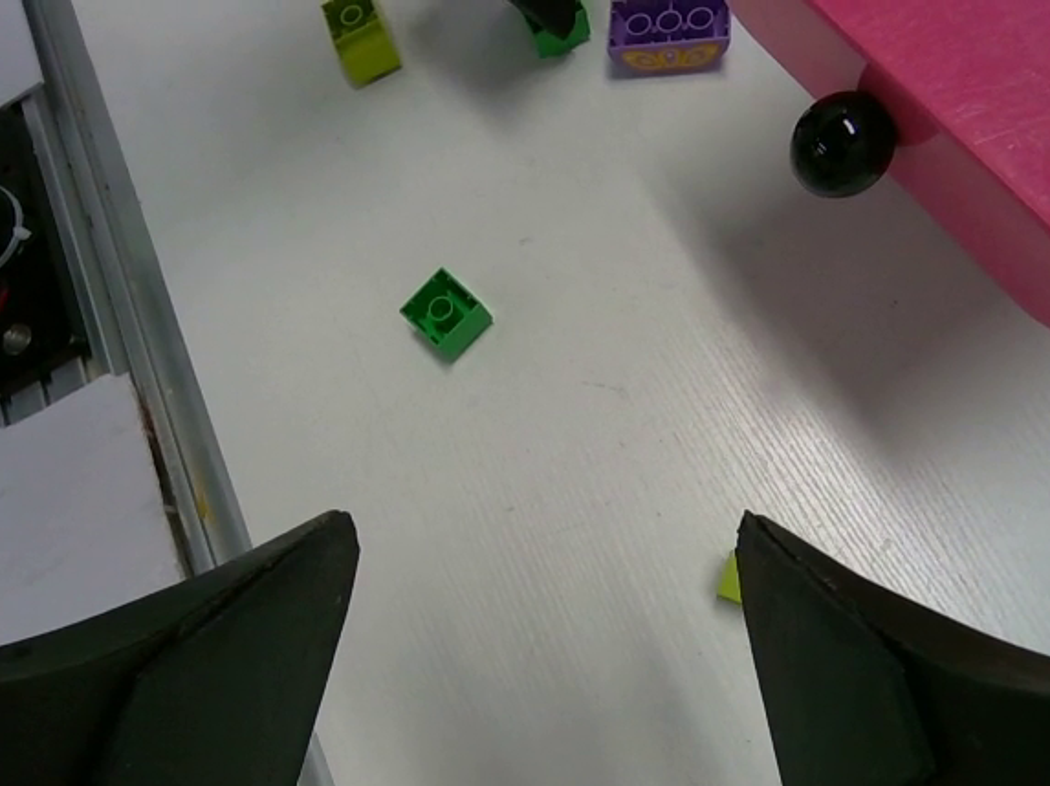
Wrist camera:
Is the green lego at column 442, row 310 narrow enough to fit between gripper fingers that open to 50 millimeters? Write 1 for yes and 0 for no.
1
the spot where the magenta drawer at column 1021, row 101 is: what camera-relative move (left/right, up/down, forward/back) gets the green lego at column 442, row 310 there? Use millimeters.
right by 196, up by 27 and back by 167
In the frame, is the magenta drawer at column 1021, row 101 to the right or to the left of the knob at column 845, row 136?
right
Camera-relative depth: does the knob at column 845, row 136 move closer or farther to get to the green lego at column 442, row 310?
farther
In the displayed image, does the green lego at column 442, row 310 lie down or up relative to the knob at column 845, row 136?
down
